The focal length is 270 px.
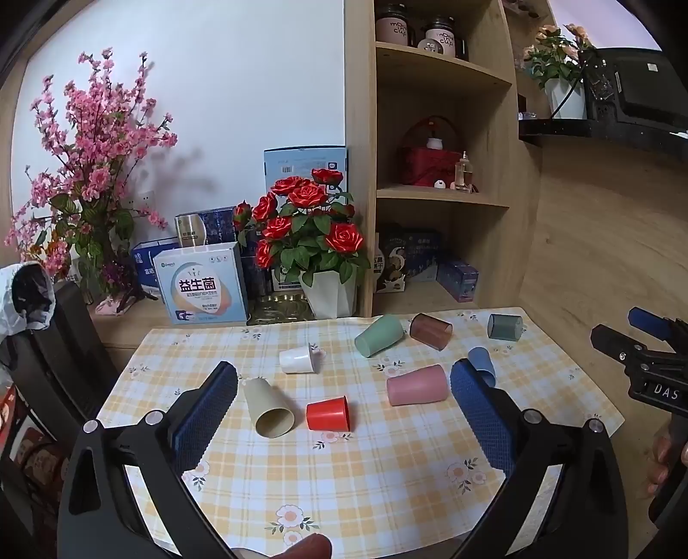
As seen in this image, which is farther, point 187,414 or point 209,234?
point 209,234

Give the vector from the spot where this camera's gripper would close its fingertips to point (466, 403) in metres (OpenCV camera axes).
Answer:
(0.051, 0.014, -0.038)

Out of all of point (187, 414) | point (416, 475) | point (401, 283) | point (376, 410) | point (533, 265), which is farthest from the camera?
point (401, 283)

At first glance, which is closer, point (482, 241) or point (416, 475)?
point (416, 475)

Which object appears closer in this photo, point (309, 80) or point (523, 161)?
point (523, 161)

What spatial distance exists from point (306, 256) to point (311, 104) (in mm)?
611

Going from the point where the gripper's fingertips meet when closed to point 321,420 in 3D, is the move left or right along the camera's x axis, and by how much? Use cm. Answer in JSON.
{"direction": "left", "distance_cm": 3.3}

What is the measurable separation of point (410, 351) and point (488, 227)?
0.476 meters

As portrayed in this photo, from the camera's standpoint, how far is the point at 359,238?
1.831 feet

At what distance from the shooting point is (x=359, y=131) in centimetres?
59.9

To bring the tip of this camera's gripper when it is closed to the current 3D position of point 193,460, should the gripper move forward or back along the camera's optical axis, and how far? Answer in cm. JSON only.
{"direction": "back", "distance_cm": 6.6}

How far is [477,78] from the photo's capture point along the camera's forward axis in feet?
1.643

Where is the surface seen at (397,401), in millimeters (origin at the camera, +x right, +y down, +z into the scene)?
(100, 211, 442)

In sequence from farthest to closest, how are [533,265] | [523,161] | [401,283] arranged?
[401,283], [533,265], [523,161]

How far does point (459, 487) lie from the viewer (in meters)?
0.289

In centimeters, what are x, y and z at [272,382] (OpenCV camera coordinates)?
(-14.6, 20.3, 51.6)

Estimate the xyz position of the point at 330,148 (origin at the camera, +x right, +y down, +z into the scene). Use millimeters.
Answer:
(-36, -438, 767)

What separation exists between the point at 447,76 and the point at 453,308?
74.3 cm

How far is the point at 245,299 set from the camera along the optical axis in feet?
2.565

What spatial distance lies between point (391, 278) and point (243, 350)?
54.4 cm

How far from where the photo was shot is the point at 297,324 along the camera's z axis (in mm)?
714

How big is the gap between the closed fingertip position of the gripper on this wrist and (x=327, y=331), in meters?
0.552

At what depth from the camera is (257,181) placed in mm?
862

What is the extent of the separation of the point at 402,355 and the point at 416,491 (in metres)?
0.333

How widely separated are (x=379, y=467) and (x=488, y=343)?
0.448 meters

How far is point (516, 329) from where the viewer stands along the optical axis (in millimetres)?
603

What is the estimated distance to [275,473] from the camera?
328 millimetres
